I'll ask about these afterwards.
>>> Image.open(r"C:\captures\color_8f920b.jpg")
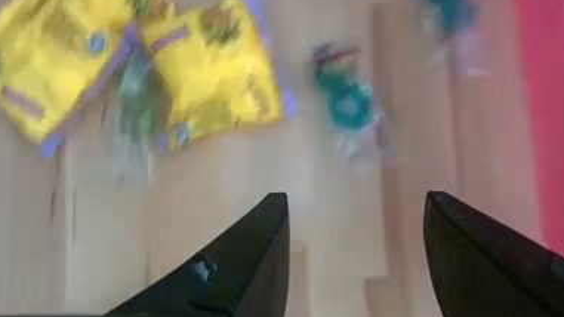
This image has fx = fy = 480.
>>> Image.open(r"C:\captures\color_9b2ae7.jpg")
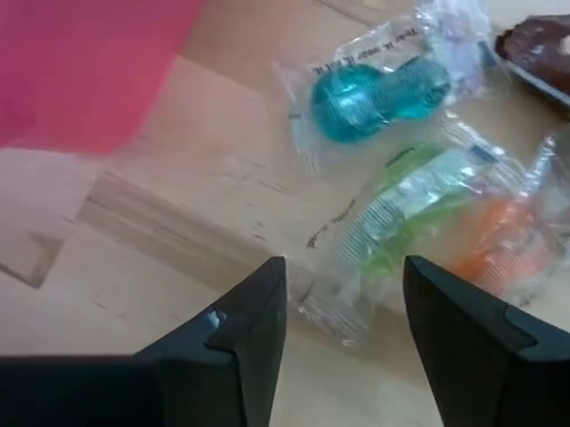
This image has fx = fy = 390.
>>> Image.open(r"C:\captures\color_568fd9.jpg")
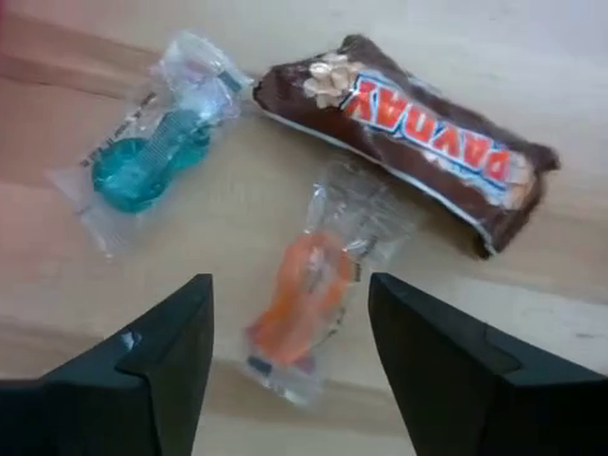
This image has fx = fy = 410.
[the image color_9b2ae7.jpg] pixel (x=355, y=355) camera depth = 12 cm.
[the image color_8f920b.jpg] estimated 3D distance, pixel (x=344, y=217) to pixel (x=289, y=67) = 9 cm.
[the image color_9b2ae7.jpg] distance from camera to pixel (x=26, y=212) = 14 cm.
